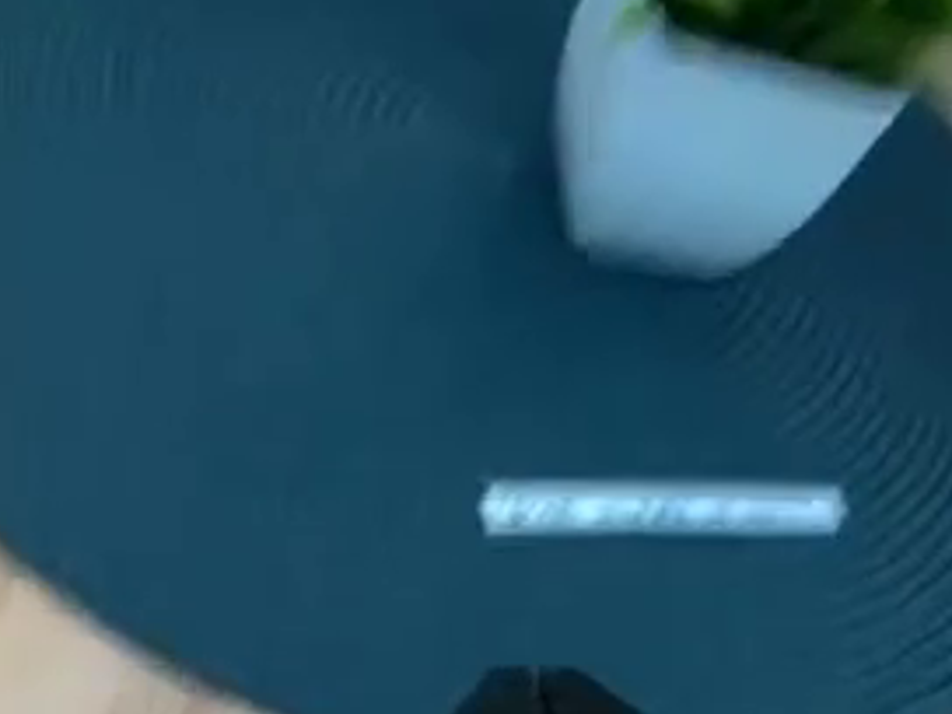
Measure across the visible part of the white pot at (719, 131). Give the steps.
True span ≈ 7.6 cm
Edges: (564, 52), (810, 213)
Span in the image = √((810 - 564)² + (213 - 52)²) = 294 px
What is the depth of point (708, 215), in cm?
28.0
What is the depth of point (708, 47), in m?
0.24
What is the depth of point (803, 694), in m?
0.24
